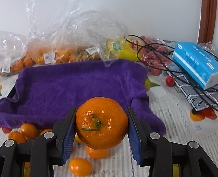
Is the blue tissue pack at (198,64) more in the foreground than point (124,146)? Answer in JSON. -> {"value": false}
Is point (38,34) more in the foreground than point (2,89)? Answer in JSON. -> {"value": true}
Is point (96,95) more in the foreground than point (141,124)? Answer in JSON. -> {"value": false}
